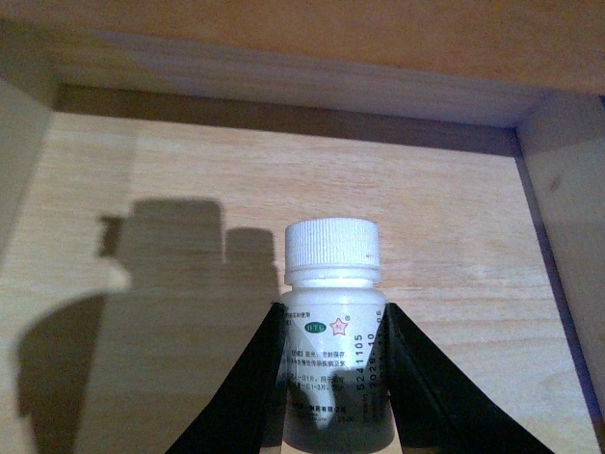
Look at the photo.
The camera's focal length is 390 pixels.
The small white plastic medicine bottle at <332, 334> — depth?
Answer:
88 millimeters
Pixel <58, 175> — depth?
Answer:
215 millimeters
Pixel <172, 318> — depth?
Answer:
192 millimeters
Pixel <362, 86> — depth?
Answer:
238 millimeters
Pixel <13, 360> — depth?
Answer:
174 millimeters
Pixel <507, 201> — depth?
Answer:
256 millimeters
